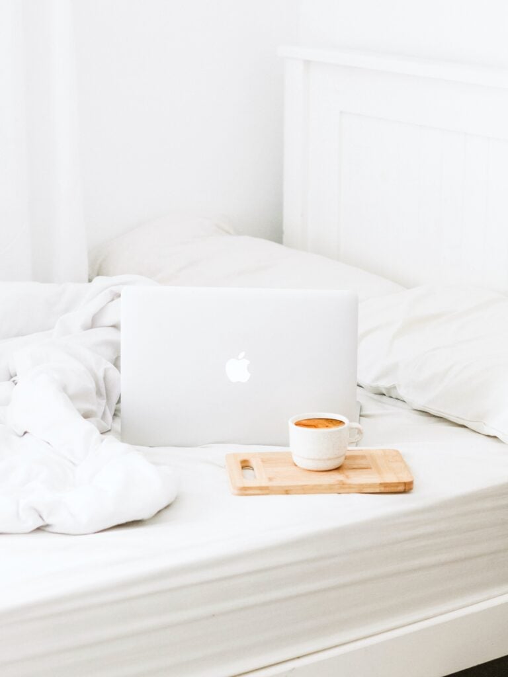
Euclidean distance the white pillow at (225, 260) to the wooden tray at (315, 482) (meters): 1.01
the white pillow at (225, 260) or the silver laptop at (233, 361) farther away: white pillow
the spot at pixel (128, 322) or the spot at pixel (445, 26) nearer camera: spot at pixel (128, 322)
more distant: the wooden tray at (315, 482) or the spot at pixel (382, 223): spot at pixel (382, 223)
